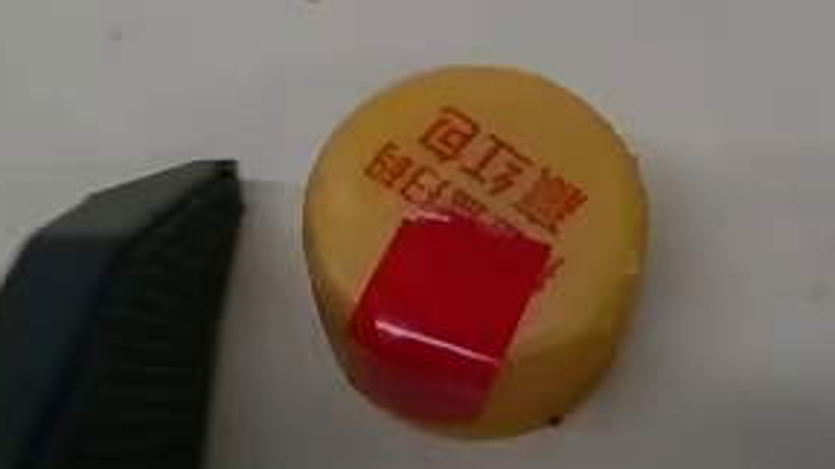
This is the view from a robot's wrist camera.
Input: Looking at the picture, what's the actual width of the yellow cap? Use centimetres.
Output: 3 cm.
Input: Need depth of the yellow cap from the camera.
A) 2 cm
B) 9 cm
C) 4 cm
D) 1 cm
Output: B) 9 cm
